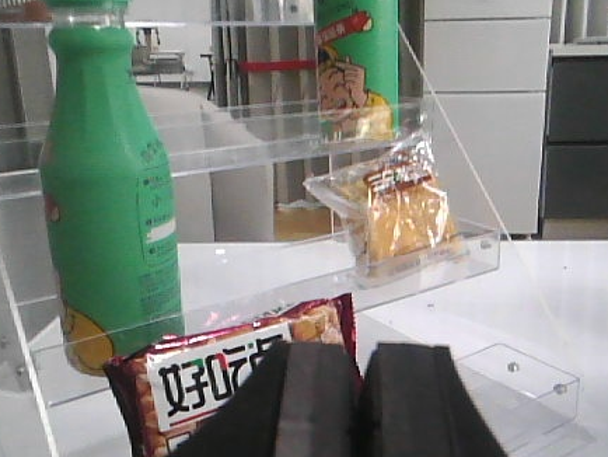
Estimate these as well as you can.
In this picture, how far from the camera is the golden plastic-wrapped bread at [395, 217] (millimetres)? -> 489 millimetres
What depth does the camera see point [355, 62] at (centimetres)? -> 51.8 centimetres
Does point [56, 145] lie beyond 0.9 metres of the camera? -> Nope
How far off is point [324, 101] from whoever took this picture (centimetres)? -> 54.0 centimetres
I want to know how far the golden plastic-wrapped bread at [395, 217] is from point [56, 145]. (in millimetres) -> 232 millimetres
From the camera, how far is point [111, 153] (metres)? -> 0.356 metres
